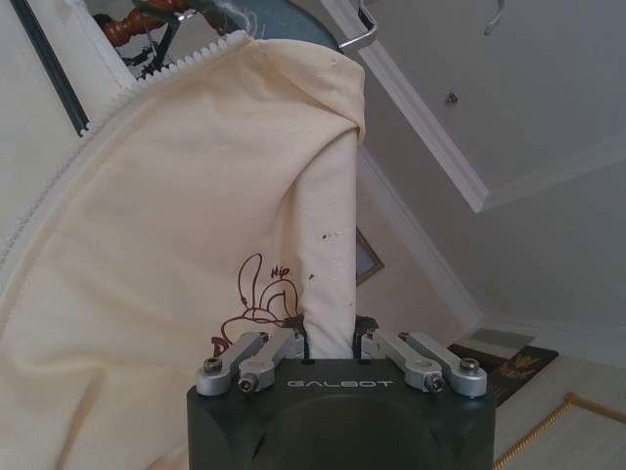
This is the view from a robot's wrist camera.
Find out if the point at [596, 165] is farther than 9 ft from the camera
a) Yes
b) No
b
How far away from the viewer does the point at [600, 195] sit?
a) 11.5 ft
b) 1.3 ft
c) 2.7 ft
d) 5.6 ft
d
Relative to the camera, is the point at [510, 135] farther off than the point at [564, 46]?
a) No
b) Yes
b
What distance separates the point at [492, 117] from the camera?
a) 4.3 ft
b) 11.1 ft
c) 6.9 ft
c
Find the distance between the point at [408, 283] and the camera.
a) 11.2 ft
b) 5.1 ft
a
